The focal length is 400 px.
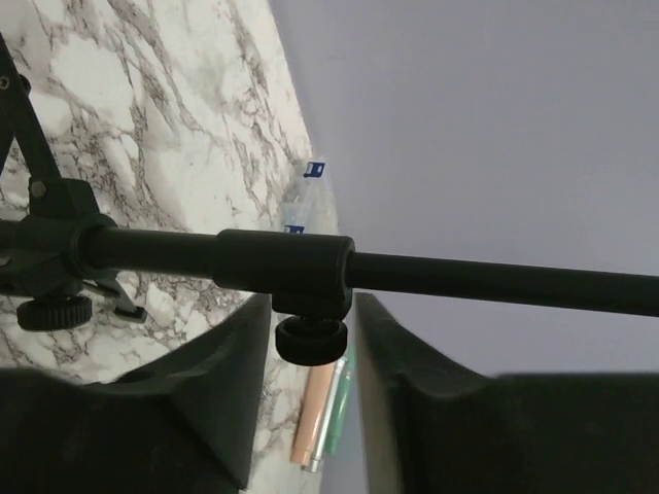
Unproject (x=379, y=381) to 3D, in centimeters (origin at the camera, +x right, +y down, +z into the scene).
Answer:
(0.9, 2.5, 7.9)

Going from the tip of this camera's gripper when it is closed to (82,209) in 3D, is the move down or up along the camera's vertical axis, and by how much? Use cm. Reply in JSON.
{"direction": "up", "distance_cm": 3.2}

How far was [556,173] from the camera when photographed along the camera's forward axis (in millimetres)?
609

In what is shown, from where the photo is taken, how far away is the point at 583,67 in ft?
1.473

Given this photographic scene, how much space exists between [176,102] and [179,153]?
0.036 m

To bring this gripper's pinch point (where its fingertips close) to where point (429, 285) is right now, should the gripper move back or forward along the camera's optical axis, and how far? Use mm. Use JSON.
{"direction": "back", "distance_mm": 42}

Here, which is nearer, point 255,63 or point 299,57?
point 255,63

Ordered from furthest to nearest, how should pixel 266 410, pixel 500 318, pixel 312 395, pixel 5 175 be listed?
pixel 500 318 > pixel 312 395 > pixel 266 410 > pixel 5 175

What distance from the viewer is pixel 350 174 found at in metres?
0.695

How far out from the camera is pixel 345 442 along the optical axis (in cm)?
90.9

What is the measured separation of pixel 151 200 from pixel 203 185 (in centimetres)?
6.6

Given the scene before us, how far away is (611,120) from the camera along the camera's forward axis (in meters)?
0.507

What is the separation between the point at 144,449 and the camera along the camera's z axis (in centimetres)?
5.4

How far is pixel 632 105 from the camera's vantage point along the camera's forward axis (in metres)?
0.482

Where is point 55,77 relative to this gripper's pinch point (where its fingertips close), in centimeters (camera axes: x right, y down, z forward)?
(-12.7, -10.2, 4.2)

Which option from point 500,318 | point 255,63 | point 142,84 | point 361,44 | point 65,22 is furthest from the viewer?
point 500,318

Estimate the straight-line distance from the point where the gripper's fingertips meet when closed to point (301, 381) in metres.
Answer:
0.545

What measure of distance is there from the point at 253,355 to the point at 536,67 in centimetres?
49.3

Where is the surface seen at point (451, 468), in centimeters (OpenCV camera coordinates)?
(1.4, 2.5, 4.7)

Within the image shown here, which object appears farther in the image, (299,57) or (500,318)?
(500,318)

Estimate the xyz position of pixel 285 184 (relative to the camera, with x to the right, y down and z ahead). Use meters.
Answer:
(-0.060, -0.086, 0.520)

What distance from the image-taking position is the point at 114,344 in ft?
0.797

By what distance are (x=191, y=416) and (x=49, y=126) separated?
19.0cm

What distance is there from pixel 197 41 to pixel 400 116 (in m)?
0.326

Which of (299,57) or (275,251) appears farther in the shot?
(299,57)

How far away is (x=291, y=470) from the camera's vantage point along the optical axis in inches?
25.22

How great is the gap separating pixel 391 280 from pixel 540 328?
3.279ft
